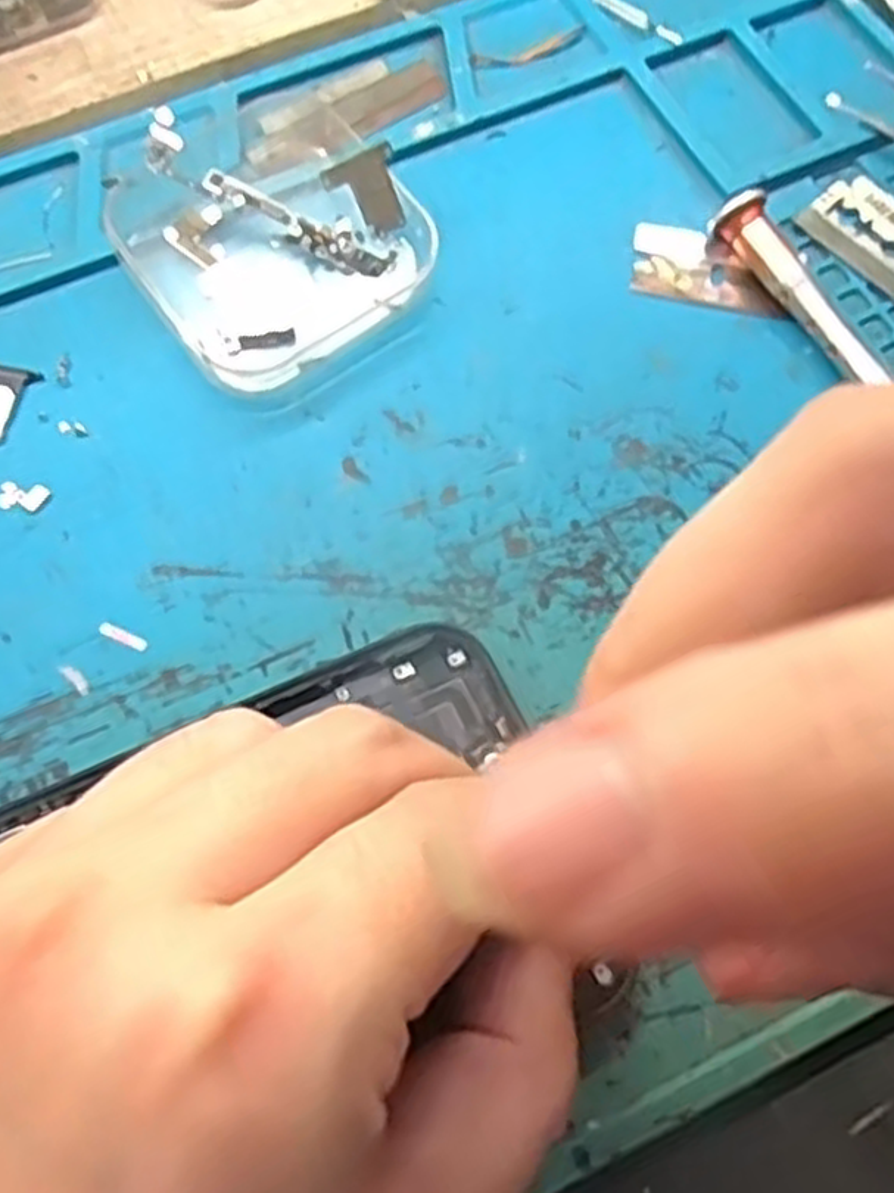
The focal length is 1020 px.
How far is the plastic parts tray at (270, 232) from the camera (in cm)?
23.9
